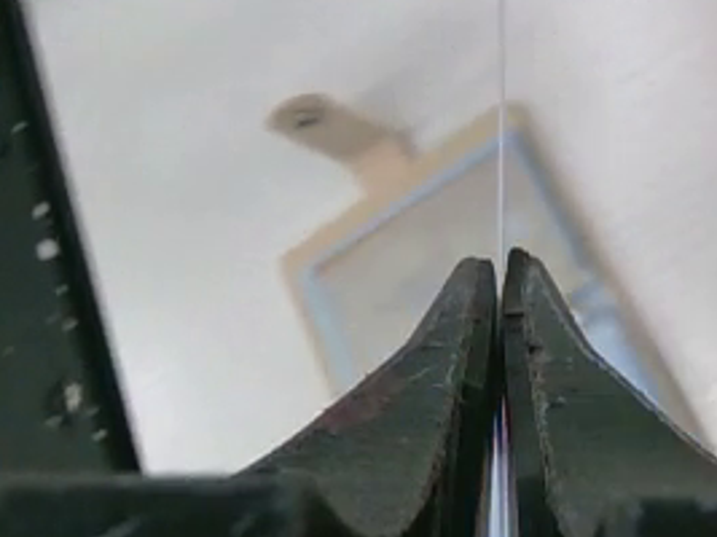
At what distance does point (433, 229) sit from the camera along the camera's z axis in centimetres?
35.8

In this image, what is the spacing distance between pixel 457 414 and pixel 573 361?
0.053ft

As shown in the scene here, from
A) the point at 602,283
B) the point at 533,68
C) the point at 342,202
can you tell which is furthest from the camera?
the point at 342,202

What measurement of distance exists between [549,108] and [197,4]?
172mm

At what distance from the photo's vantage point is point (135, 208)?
0.440 m

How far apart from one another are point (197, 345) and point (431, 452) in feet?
1.088

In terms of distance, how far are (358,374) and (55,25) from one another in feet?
0.771

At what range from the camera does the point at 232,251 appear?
0.409 meters

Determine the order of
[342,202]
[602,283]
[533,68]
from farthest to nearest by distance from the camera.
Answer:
[342,202]
[533,68]
[602,283]

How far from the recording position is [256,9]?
1.396 feet

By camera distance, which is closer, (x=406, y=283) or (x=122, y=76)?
(x=406, y=283)

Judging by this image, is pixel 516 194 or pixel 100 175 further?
pixel 100 175

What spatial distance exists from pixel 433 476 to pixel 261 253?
32.6cm

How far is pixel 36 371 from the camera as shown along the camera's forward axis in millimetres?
448

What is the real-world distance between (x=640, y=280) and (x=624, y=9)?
0.092 m

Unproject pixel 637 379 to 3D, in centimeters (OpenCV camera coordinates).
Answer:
(8.4, 3.3, 31.2)

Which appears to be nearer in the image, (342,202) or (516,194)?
(516,194)

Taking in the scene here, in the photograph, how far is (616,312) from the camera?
32.0 centimetres

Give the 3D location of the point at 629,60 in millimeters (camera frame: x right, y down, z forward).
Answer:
(89, -68, 333)

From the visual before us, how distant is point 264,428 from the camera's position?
38.7 centimetres

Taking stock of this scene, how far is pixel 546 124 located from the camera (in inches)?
13.64

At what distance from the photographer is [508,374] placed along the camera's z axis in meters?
0.105

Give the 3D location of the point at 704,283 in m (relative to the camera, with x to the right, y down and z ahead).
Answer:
(0.104, 0.005, 0.308)
